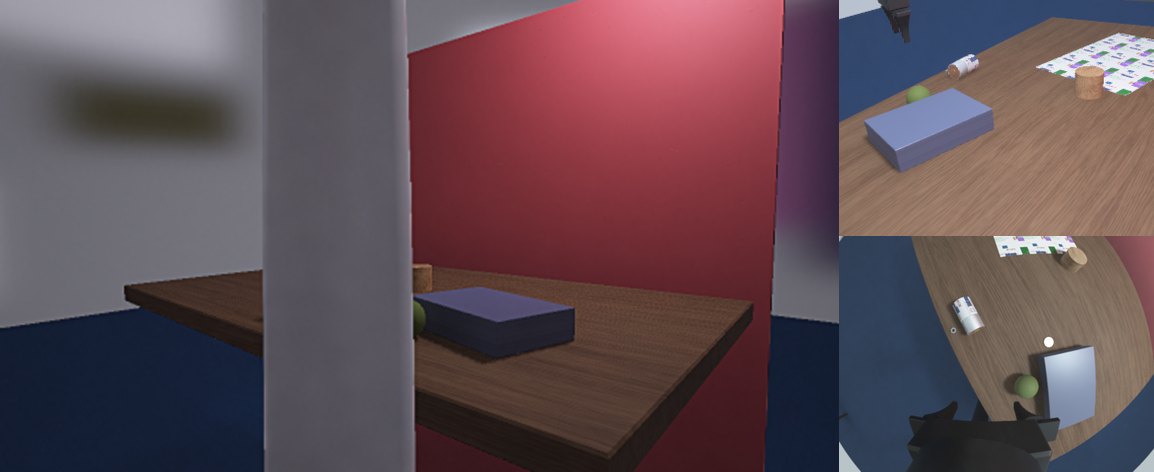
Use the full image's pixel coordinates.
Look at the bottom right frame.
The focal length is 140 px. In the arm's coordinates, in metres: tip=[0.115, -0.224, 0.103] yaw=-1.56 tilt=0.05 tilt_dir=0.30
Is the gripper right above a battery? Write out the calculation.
Battery: pixel (968, 315)
Where the gripper would land: (989, 381)
Error right in the picture ≈ -0.033 m
Error up in the picture ≈ 0.115 m
Picture right, in the arm's axes = (cos(yaw), sin(yaw)) = (cos(-1.56), sin(-1.56)) = (0.011, -1.000)
Picture up, in the arm's axes = (-sin(yaw), cos(yaw)) = (1.000, 0.011)
Move = error right × picture right + error up × picture up = -0.033 × (0.011, -1.000) + 0.115 × (1.000, 0.011) = (0.115, 0.034) m
New position = tip + move = (0.115, -0.224) + (0.115, 0.034) = (0.230, -0.190) m
Length of the move = √(0.115² + 0.034²) = 0.120 m
Lined up (within 0.02 m)? 0.120 ≥ 0.02, so no
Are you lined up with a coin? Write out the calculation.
Coin: pixel (1048, 341)
Where the gripper would land: (989, 381)
Error right in the picture ≈ 0.113 m
Error up in the picture ≈ 0.074 m
Picture right, in the arm's axes = (cos(yaw), sin(yaw)) = (cos(-1.56), sin(-1.56)) = (0.011, -1.000)
Picture up, in the arm's axes = (-sin(yaw), cos(yaw)) = (1.000, 0.011)
Move = error right × picture right + error up × picture up = 0.113 × (0.011, -1.000) + 0.074 × (1.000, 0.011) = (0.075, -0.112) m
New position = tip + move = (0.115, -0.224) + (0.075, -0.112) = (0.190, -0.336) m
Length of the move = √(0.075² + (-0.112)²) = 0.135 m
Lined up (within 0.02 m)? 0.135 ≥ 0.02, so no
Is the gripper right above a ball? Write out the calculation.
Ball: pixel (1026, 386)
Where the gripper would land: (989, 381)
Error right in the picture ≈ 0.061 m
Error up in the picture ≈ 0.001 m
Picture right, in the arm's axes = (cos(yaw), sin(yaw)) = (cos(-1.56), sin(-1.56)) = (0.011, -1.000)
Picture up, in the arm's axes = (-sin(yaw), cos(yaw)) = (1.000, 0.011)
Move = error right × picture right + error up × picture up = 0.061 × (0.011, -1.000) + 0.001 × (1.000, 0.011) = (0.002, -0.061) m
New position = tip + move = (0.115, -0.224) + (0.002, -0.061) = (0.117, -0.285) m
Length of the move = √(0.002² + (-0.061)²) = 0.061 m
Lined up (within 0.02 m)? 0.061 ≥ 0.02, so no
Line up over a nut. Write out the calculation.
Nut: pixel (952, 330)
Where the gripper would land: (989, 381)
Error right in the picture ≈ -0.070 m
Error up in the picture ≈ 0.096 m
Picture right, in the arm's axes = (cos(yaw), sin(yaw)) = (cos(-1.56), sin(-1.56)) = (0.011, -1.000)
Picture up, in the arm's axes = (-sin(yaw), cos(yaw)) = (1.000, 0.011)
Move = error right × picture right + error up × picture up = -0.070 × (0.011, -1.000) + 0.096 × (1.000, 0.011) = (0.095, 0.071) m
New position = tip + move = (0.115, -0.224) + (0.095, 0.071) = (0.210, -0.153) m
Length of the move = √(0.095² + 0.071²) = 0.119 m
Lined up already (within 0.02 m)? 0.119 ≥ 0.02, so no
